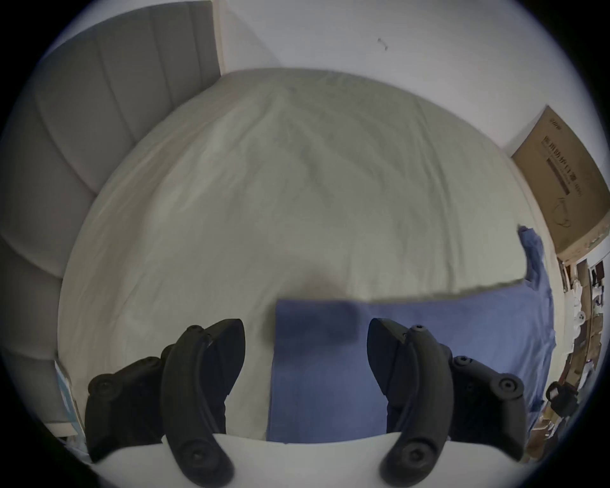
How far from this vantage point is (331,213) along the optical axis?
16.0 cm

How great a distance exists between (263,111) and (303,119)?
0.248 ft

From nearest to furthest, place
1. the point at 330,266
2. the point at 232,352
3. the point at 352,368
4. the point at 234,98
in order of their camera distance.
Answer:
the point at 232,352
the point at 352,368
the point at 330,266
the point at 234,98

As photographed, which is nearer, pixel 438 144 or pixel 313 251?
pixel 313 251

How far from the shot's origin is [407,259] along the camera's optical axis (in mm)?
146

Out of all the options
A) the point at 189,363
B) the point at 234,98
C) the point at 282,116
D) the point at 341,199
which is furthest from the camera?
the point at 234,98

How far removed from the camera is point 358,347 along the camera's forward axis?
11.3 centimetres

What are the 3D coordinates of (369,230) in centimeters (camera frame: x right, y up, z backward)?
(5.7, 1.3, -15.6)

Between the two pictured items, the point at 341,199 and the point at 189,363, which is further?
the point at 341,199

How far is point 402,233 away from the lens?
157 mm

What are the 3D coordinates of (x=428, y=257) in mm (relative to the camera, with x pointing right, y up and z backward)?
(118, -13, -148)

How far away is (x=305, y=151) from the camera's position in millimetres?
198

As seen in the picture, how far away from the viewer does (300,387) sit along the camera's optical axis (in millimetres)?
99

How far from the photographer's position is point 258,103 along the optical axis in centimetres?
26.3

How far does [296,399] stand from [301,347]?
40 millimetres

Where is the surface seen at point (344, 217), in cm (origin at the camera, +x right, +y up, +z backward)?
(3.5, 2.5, -16.0)

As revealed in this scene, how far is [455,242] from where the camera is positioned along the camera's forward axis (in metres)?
0.158

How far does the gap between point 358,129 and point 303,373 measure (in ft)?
1.008

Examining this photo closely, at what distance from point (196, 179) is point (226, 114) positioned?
0.170 meters

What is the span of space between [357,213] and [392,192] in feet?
0.188

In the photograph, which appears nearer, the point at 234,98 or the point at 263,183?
the point at 263,183

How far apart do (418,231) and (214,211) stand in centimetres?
20.0

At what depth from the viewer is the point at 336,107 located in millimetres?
266
